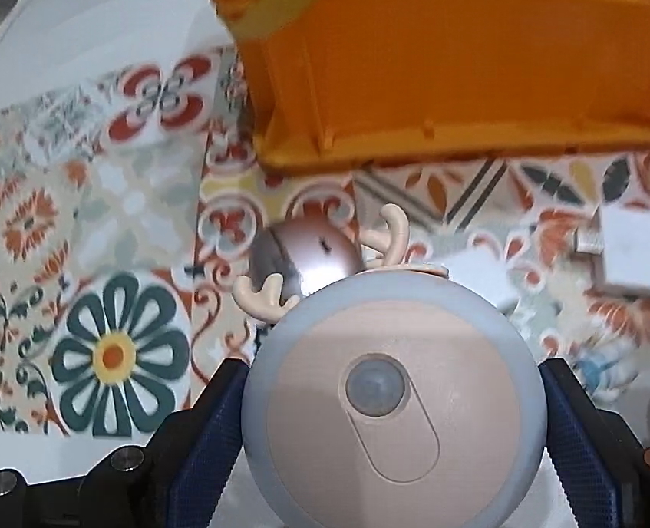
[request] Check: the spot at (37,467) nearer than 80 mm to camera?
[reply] No
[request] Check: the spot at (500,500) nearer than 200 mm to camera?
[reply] Yes
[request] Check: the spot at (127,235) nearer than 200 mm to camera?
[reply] No
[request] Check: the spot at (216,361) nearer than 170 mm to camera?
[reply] No
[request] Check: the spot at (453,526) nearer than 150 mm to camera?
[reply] Yes
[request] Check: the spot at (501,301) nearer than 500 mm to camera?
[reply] Yes
